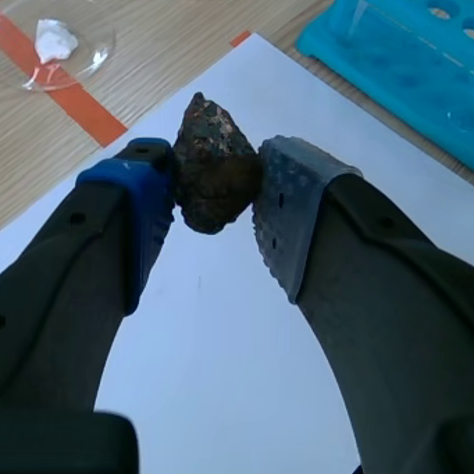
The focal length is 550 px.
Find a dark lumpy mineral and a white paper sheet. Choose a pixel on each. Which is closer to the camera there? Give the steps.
Dark lumpy mineral: pixel (218, 181), depth ≈ 13.8 cm
White paper sheet: pixel (218, 373), depth ≈ 26.9 cm
Compare the depths: 13.8 < 26.9
Closer to the camera: dark lumpy mineral
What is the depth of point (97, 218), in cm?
10.5
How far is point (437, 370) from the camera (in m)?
0.082
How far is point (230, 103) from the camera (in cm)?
35.1
